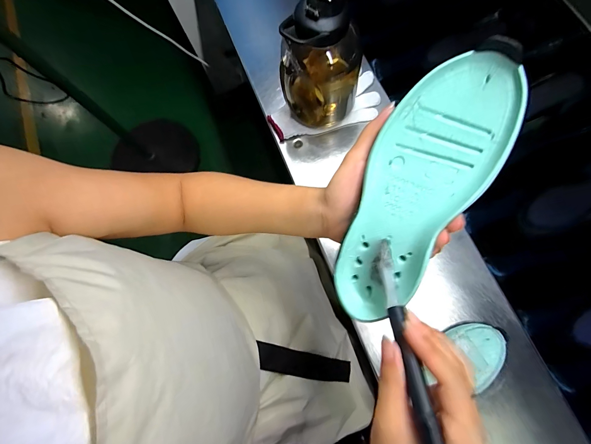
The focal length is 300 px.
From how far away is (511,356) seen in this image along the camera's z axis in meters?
0.453

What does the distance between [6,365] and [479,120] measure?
300mm

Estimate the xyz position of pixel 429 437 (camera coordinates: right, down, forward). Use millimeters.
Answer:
(80, 129, 178)

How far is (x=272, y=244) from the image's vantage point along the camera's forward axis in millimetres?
555

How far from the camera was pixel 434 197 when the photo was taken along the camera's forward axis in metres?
0.232

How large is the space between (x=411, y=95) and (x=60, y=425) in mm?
278

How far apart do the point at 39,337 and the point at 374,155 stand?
23.9 centimetres

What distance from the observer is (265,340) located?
374mm

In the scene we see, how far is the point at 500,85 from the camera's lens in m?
0.199

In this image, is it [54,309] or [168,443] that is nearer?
[54,309]

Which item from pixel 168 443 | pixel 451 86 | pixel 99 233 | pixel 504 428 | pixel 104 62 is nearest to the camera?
pixel 168 443

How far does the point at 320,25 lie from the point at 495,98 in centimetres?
28.6

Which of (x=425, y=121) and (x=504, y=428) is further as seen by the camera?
(x=504, y=428)

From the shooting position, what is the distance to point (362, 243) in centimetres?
26.2

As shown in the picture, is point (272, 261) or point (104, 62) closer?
point (272, 261)

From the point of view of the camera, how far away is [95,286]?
171 millimetres

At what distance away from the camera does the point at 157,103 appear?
1436mm

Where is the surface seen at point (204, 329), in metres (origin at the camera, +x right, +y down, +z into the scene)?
(-0.080, 0.094, 0.261)

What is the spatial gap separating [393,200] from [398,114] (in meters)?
0.068

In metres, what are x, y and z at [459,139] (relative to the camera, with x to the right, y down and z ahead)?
(0.121, -0.061, 0.220)

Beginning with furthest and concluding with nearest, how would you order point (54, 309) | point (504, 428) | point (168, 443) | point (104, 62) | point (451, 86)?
point (104, 62)
point (504, 428)
point (451, 86)
point (168, 443)
point (54, 309)

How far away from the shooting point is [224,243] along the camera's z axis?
527 mm
